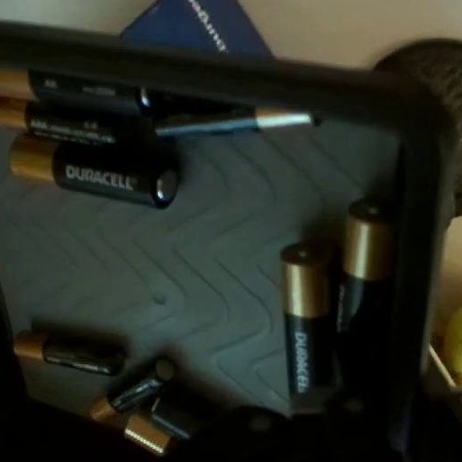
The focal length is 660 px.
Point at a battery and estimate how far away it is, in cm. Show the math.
Location: (122, 174)
Endpoints: (89, 192), (98, 146)
Apparent size = sqrt((98 - 89)^2 + (192 - 146)^2) = 47 px
Real size: about 1.2 cm
Distance = focal length * real size / apparent size = 660 * 1.2 / 47 = 16.9 cm
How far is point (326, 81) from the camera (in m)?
0.106
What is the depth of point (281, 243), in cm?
17.6
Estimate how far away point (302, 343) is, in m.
0.173
